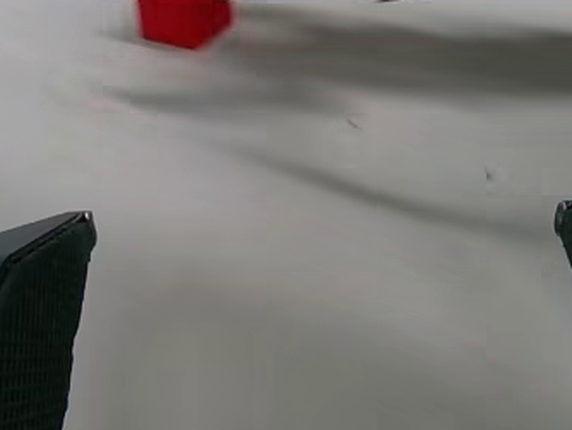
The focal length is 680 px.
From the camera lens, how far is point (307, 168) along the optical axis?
21.9 cm

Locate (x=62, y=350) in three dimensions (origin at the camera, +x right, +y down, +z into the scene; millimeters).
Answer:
(-29, 17, 87)

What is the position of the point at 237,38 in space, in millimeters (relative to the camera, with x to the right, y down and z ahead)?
(-22, -78, 296)

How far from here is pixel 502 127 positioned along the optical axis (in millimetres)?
233

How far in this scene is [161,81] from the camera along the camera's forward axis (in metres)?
0.27

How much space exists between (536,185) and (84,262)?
0.15 metres

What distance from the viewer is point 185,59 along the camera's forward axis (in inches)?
11.09

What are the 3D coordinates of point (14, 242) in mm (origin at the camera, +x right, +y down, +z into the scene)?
(-34, 3, 83)

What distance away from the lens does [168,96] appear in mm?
258

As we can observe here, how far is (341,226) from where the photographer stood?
19.7 cm

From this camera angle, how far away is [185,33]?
0.930 feet

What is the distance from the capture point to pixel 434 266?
183 mm

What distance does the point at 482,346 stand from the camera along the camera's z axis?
15.8 centimetres
